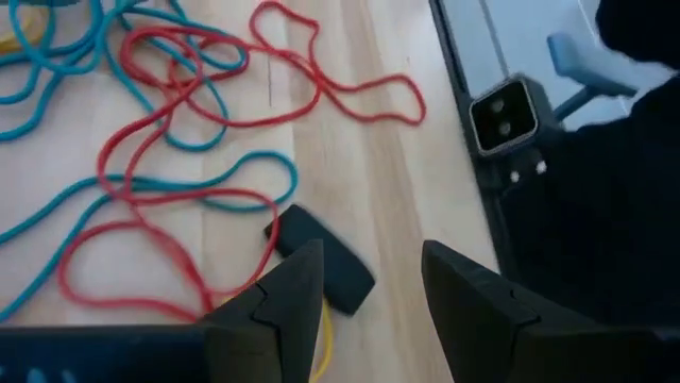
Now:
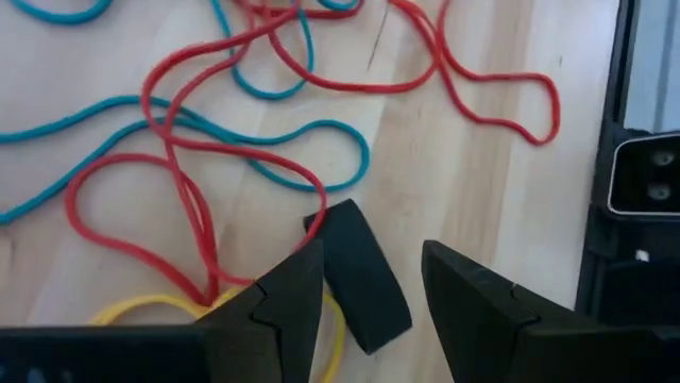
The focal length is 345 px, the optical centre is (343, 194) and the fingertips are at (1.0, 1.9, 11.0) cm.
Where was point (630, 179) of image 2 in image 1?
[486, 127]
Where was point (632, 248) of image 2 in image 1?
[508, 174]
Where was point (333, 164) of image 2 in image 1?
[270, 182]
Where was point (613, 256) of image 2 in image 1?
[501, 186]
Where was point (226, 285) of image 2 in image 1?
[218, 298]
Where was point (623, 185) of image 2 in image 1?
[483, 133]
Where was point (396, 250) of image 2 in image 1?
[344, 231]
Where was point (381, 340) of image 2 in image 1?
[358, 300]
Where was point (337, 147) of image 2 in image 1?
[269, 169]
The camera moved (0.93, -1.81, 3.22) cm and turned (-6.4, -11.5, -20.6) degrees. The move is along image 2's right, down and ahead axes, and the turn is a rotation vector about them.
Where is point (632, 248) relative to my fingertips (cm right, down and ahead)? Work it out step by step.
Same point in image 1: (508, 174)
Lens distortion: small
Corrected for the turn = (508, 174) rotated by (6.4, 11.5, 20.6) degrees = (606, 212)
Shift in y = 212 - 248 = -36 px
Pixels from centre = 212 - 194 = 18 px
Depth = (focal length · move down - pixels from centre · move ahead) / shift = (345 · (-1.81) - 18 · 3.22) / (-36) = (-624.45 - 57.96) / (-36) = -682.41 / (-36) = 19.0 cm
Right of the camera ≈ 16.2 cm
Down from the camera ≈ 3.0 cm
From the fingertips = (right, down, depth) - fingertips = (16.2, 3.0, 19.0) - (1.0, 1.9, 11.0) = (15.2, 1.1, 8.0) cm
Between the fingers? no
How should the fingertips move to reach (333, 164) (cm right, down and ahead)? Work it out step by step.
Same point in image 1: (270, 182)
Lens distortion: small
Corrected for the turn = (270, 182) rotated by (6.4, 11.5, 20.6) degrees = (354, 132)
Shift in y = 132 - 164 = -32 px
Pixels from centre = 132 - 194 = -62 px
Depth = (focal length · move down - pixels from centre · move ahead) / shift = (345 · (-1.81) - (-62) · 3.22) / (-32) = (-624.45 - (-199.64)) / (-32) = -424.81 / (-32) = 13.3 cm
Right of the camera = (x - centre x) · depth / focal length = (333 - 343) · 13.3 / 345 = -0.4 cm
Down from the camera = (y - centre y) · depth / focal length = (164 - 194) · 13.3 / 345 = -1.2 cm
From the fingertips = (right, down, depth) - fingertips = (-0.4, -1.2, 13.3) - (1.0, 1.9, 11.0) = (-1.4, -3.1, 2.3) cm
Between the fingers? no
